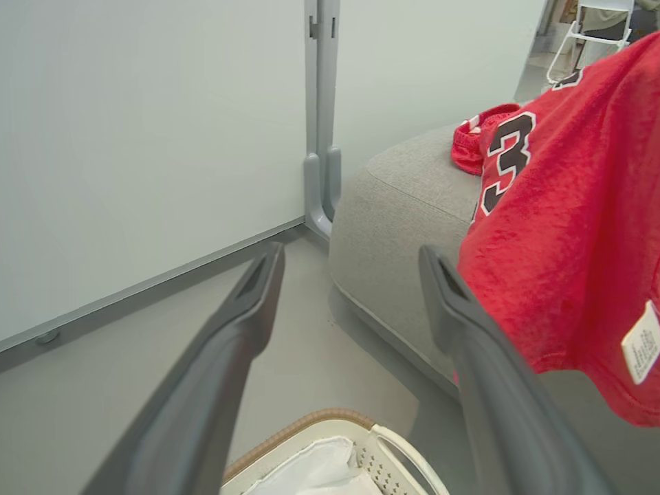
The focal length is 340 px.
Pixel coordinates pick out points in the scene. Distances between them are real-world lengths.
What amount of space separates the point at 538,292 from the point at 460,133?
303mm

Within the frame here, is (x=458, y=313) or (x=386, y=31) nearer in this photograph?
(x=458, y=313)

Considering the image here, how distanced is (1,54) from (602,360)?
0.63 m

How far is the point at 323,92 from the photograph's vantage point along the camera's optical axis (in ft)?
2.25

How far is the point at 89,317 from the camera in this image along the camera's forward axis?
64.9 cm

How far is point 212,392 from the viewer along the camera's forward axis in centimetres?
6.3

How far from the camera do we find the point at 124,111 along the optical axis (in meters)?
0.47

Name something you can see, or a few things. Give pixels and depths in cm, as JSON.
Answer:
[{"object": "jersey", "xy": [577, 206], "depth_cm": 19.1}]

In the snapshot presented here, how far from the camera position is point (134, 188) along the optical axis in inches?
21.05

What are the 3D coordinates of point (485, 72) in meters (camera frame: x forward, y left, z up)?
(1.041, -0.506, 0.570)

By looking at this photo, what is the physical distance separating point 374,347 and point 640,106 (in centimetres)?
53.2

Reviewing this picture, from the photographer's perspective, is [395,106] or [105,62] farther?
[395,106]

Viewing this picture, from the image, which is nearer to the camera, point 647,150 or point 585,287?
point 647,150

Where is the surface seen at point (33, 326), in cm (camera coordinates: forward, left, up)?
(53.6, 47.4, -12.7)

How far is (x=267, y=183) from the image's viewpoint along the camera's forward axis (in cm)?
70.1

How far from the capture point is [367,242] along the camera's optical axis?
481 millimetres

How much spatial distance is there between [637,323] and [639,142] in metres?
0.10

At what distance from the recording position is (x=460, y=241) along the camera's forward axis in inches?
15.10
